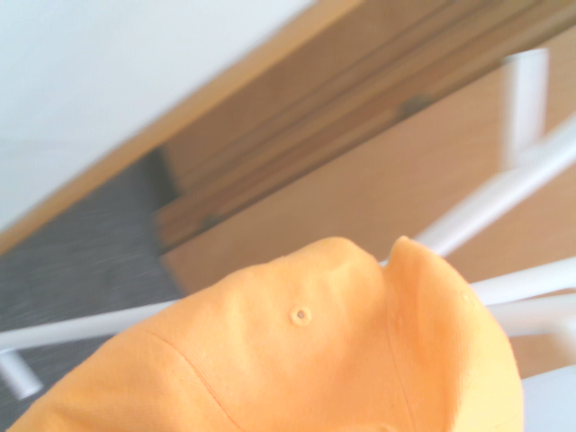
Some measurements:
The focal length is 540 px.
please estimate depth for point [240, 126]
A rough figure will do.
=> 2.32 metres
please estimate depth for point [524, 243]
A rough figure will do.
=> 1.59 metres
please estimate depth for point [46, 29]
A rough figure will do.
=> 0.73 metres
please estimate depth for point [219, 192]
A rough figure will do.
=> 2.38 metres
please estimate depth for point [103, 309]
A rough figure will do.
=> 1.95 metres
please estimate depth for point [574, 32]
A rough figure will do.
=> 1.60 metres
